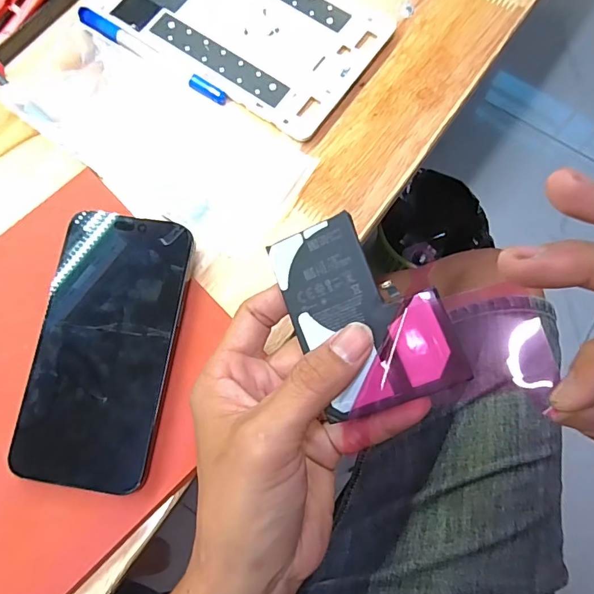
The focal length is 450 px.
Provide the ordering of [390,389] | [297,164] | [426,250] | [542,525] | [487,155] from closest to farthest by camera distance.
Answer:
[390,389] → [297,164] → [542,525] → [426,250] → [487,155]

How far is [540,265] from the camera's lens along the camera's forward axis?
0.15 metres

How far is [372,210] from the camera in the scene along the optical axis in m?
0.31

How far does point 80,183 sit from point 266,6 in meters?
0.19

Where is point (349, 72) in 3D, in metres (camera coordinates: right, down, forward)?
(0.038, -0.162, 0.333)

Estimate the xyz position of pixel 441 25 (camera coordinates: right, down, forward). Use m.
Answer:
(0.109, -0.205, 0.351)

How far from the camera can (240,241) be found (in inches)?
11.98

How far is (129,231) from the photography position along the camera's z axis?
279mm

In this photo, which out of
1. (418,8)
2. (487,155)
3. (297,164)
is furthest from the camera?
(487,155)

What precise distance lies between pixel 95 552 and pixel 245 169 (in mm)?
252

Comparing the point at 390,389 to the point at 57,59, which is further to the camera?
the point at 57,59

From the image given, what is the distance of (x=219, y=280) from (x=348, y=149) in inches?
5.10

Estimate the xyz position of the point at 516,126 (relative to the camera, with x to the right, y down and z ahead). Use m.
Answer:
(0.529, -0.412, 1.116)

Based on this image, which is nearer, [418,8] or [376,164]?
[376,164]

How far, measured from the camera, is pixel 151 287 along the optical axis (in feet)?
0.89

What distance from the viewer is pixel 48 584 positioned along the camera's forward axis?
239mm

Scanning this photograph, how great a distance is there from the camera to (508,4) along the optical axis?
0.35m

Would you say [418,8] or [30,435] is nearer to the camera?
[30,435]

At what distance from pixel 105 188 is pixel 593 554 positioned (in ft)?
3.66

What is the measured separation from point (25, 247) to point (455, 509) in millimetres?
399

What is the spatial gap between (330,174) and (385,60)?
10.3 centimetres

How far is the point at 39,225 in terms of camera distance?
11.26 inches

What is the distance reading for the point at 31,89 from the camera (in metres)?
0.32
